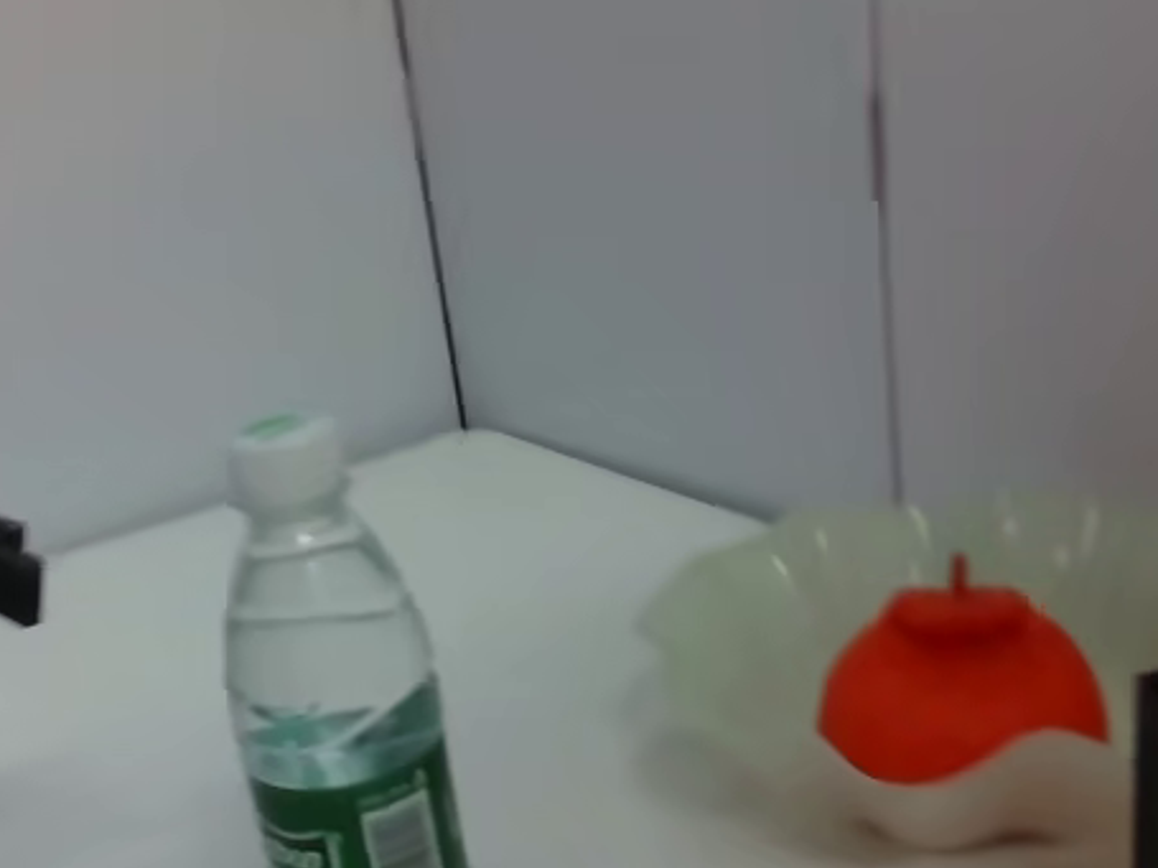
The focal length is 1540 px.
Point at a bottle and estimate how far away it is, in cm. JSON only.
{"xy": [342, 749], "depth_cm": 42.1}
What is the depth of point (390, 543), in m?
0.85
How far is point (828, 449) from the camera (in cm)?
73.8
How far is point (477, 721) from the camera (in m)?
0.63
